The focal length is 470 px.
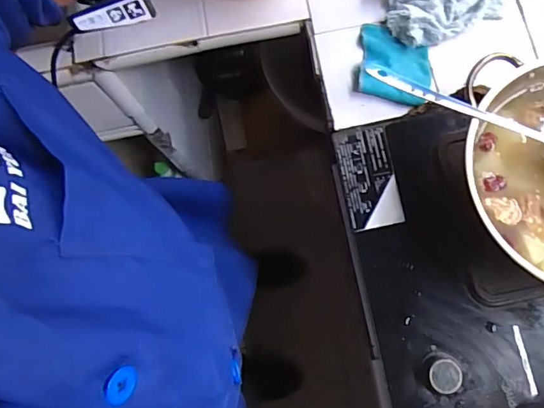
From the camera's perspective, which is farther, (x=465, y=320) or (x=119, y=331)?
(x=465, y=320)

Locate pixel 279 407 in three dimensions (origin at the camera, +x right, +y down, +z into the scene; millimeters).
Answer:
(26, 513, 1216)

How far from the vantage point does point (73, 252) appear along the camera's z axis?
26.5 centimetres

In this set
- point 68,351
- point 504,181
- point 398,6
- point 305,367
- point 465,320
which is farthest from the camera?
point 305,367

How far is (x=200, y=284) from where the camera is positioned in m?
0.38

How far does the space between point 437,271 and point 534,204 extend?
0.15m

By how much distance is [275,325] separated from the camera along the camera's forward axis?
122.1cm

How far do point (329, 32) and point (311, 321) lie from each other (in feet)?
2.56

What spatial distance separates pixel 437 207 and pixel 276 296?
2.372 feet

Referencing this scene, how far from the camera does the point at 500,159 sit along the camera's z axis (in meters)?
0.50

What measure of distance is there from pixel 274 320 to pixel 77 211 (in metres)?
1.00

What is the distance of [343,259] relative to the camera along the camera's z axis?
1226 millimetres

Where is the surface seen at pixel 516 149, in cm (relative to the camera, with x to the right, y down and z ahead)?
(27.7, -6.2, 49.8)

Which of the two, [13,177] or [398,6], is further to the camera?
[398,6]

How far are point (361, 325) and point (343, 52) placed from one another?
2.476 feet

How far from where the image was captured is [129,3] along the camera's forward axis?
435mm

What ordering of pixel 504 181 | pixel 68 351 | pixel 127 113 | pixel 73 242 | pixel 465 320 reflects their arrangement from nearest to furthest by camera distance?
pixel 68 351, pixel 73 242, pixel 504 181, pixel 465 320, pixel 127 113

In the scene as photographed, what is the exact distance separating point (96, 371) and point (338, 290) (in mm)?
1020

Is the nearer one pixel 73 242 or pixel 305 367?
pixel 73 242

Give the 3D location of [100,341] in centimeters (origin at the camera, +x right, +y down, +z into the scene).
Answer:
(-8.3, 6.9, 25.5)

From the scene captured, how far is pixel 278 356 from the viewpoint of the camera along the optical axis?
1.20 metres

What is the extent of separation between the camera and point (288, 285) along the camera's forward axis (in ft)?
4.07

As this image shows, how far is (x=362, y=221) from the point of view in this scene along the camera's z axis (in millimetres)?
600
